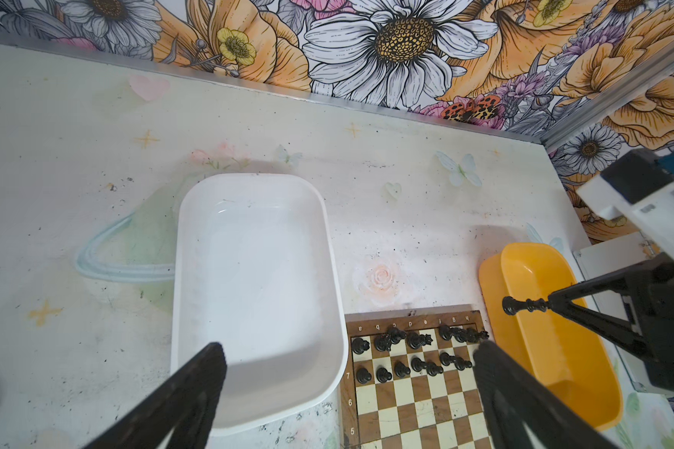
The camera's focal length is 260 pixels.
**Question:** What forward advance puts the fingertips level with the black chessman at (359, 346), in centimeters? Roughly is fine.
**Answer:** Approximately 16 centimeters.

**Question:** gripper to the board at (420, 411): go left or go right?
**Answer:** right

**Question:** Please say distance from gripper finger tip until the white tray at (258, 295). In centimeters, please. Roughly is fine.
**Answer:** Around 27 centimeters, I'd say.

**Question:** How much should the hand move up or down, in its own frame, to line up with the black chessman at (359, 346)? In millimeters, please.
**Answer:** You'd move 201 millimeters down.

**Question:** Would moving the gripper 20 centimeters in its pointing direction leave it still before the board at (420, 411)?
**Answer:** nope

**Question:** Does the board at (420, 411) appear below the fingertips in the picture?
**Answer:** Yep.

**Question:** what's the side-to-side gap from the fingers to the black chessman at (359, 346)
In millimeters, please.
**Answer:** Close to 12 millimeters to the right.

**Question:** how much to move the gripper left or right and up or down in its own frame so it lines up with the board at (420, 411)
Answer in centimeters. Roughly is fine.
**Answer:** Aligning the claw with the board at (420, 411) in the gripper frame takes 9 centimeters to the right and 27 centimeters down.

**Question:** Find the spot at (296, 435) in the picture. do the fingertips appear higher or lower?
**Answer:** In the picture, the fingertips appear higher than the spot at (296, 435).

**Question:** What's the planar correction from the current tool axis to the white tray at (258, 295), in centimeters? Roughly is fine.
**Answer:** Shift 12 centimeters to the left and 15 centimeters down.

